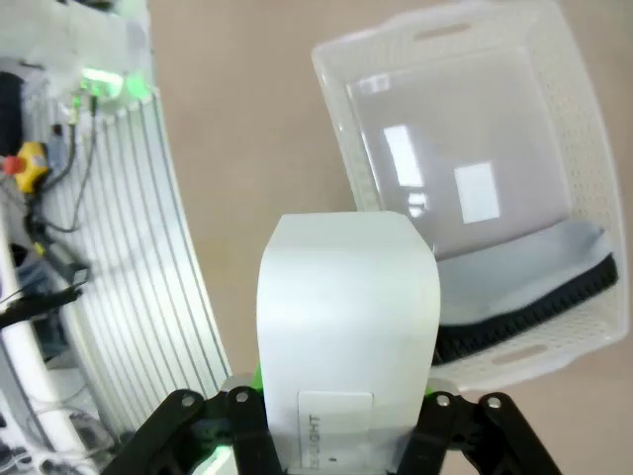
[INFO] the point at [67, 198] distance from viewpoint (centimetres): 58.9
[INFO] distance camera to the point at [487, 228] (centimetres): 30.3
[INFO] the point at [152, 437] distance to camera (centimetres): 8.0
